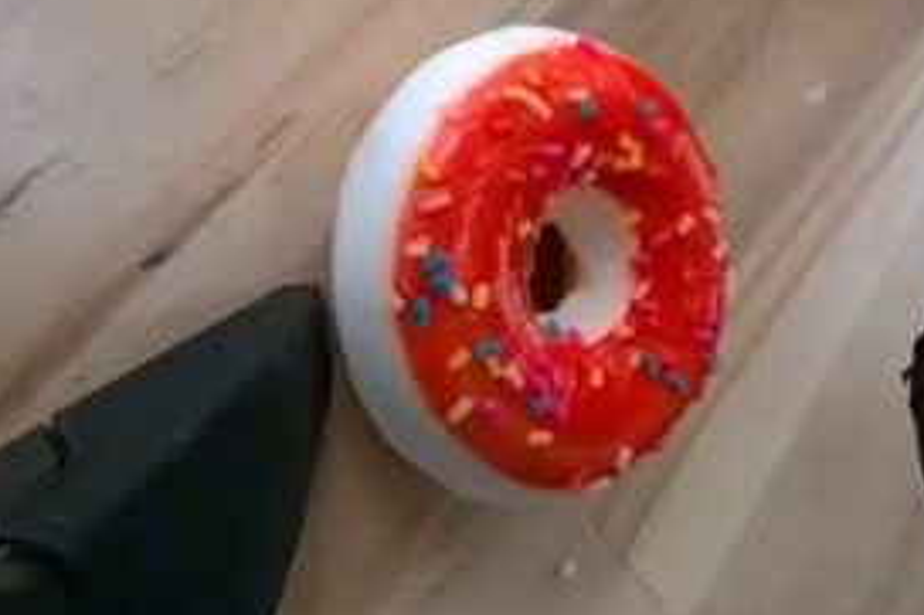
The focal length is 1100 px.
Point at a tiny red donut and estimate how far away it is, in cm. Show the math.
Pixel: (531, 144)
Edge pixels: (505, 32), (553, 492)
Size in pixels = sqrt((553 - 505)^2 + (492 - 32)^2) = 462 px
True size: about 4.6 cm
Distance from the camera = focal length * true size / size in pixels = 1100 * 4.6 / 462 = 11.0 cm
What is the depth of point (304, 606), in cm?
11.0
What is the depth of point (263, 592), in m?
0.088
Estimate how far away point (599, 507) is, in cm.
13.8
